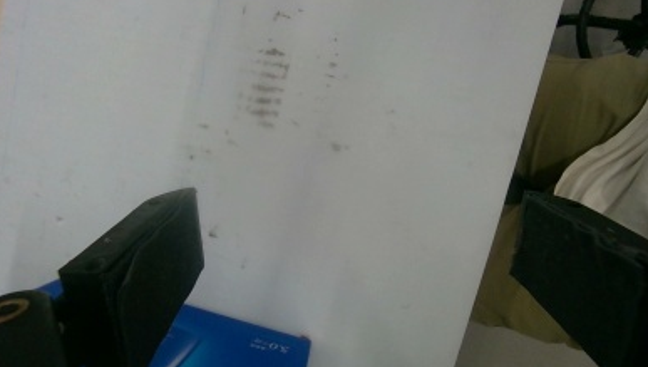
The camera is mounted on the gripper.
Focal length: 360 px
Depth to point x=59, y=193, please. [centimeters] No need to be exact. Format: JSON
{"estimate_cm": 35}
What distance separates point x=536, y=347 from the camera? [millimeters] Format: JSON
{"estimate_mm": 893}
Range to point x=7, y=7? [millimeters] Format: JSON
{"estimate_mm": 340}
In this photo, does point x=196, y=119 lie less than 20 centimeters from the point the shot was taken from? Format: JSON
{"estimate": false}
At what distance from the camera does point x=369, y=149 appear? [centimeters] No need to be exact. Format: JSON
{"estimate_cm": 34}
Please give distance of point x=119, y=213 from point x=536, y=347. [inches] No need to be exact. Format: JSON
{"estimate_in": 38}
